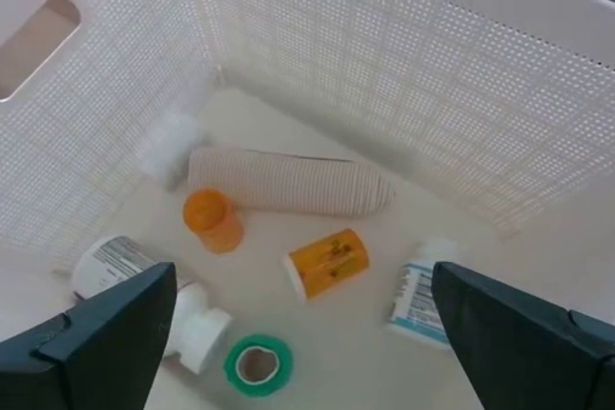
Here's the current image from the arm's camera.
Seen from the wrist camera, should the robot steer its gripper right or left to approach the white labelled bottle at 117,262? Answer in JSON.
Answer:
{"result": "left"}
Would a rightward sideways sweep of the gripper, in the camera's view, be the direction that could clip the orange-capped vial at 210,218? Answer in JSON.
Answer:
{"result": "no"}
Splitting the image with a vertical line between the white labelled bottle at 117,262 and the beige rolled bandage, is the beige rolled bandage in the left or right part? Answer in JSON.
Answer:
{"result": "right"}
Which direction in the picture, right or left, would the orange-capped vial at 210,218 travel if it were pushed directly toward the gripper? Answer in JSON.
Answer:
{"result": "right"}
